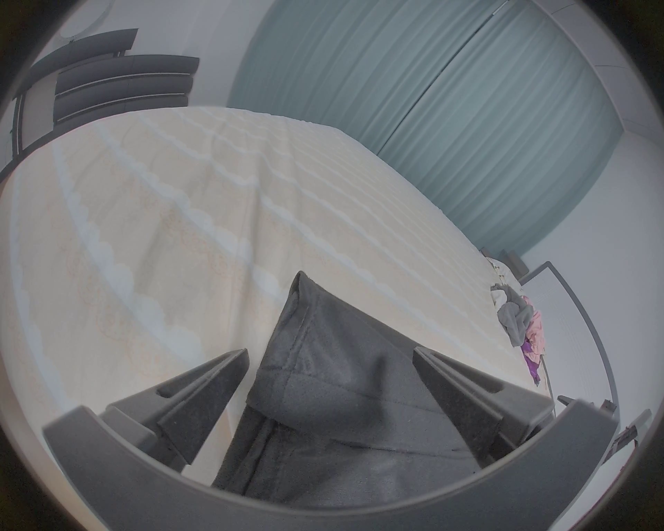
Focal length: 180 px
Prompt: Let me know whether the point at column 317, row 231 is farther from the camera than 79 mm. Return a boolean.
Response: true

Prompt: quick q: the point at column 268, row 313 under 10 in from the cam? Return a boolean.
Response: true

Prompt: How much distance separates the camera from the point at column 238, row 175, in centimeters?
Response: 18.1

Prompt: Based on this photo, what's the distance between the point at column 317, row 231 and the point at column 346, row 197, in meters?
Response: 0.135

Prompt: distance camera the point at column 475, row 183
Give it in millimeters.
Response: 1130

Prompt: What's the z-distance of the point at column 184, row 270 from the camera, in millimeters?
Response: 95

